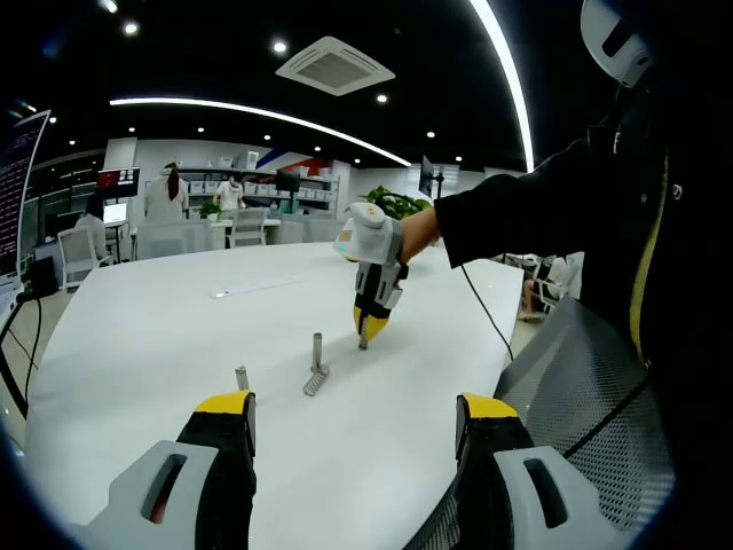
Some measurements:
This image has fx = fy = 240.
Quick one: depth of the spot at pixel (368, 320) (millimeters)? I'd estimate 368 mm.
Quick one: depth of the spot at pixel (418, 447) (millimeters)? I'd estimate 206 mm.
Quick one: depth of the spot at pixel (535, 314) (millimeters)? I'd estimate 2774 mm.
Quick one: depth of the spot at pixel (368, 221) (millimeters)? I'd estimate 274 mm.
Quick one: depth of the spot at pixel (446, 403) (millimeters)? I'd estimate 273 mm.
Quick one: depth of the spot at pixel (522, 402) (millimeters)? I'd estimate 231 mm.
